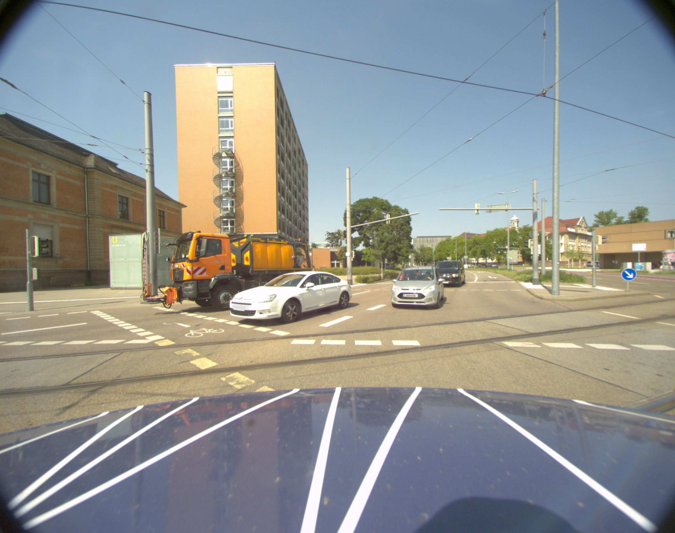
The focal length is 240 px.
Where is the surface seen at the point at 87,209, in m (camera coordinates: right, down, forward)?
(-23.31, -5.54, 21.99)

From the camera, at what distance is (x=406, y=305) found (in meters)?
8.73

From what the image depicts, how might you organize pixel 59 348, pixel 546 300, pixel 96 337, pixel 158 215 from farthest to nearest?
1. pixel 158 215
2. pixel 546 300
3. pixel 96 337
4. pixel 59 348

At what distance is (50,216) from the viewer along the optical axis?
19.2 meters

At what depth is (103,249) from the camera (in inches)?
895

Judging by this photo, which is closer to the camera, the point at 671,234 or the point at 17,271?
the point at 17,271

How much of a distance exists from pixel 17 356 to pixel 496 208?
75.3 feet

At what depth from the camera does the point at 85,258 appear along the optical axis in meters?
21.9

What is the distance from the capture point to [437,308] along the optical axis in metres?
8.59

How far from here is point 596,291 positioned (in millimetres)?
14420

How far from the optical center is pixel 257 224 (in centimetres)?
4280

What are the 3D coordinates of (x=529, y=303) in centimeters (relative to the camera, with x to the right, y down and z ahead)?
(830, 151, 1030)

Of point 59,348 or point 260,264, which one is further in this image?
point 260,264

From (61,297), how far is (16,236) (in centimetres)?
794

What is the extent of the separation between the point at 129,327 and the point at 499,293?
17.9 meters

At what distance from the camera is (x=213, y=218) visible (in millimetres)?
42895

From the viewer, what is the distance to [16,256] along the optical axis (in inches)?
679

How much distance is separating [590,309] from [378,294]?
9789 millimetres

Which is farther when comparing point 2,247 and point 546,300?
point 2,247

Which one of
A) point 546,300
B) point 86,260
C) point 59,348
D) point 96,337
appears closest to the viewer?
point 59,348

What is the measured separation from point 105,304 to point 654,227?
218 ft

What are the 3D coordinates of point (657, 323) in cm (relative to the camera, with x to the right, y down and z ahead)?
(899, 152, 670)

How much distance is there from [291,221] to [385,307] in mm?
48388
